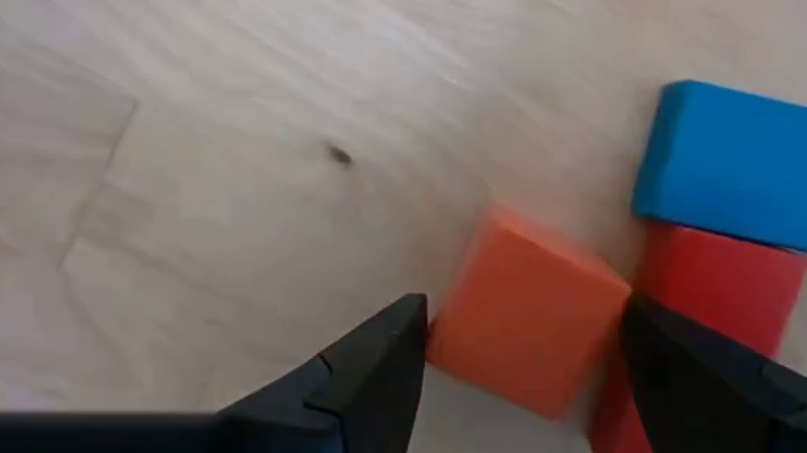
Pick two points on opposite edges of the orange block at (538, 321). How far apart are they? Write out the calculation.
True size ≈ 3.1 cm
Edges: (457, 281), (603, 354)
Size in the image = sqrt((603 - 457)^2 + (354 - 281)^2) = 163 px
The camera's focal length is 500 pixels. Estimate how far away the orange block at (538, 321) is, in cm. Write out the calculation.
Depth = focal length * true size / size in the image = 500 * 3.1 / 163 = 9.5 cm
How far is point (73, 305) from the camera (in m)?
0.123
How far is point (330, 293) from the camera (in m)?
0.122
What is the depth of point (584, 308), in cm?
9.3
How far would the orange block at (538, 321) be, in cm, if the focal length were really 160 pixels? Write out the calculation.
Depth = focal length * true size / size in the image = 160 * 3.1 / 163 = 3.0 cm
